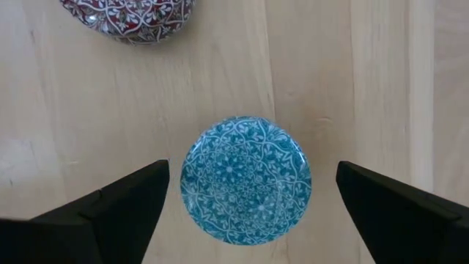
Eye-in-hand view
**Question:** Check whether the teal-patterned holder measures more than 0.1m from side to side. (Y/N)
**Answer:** N

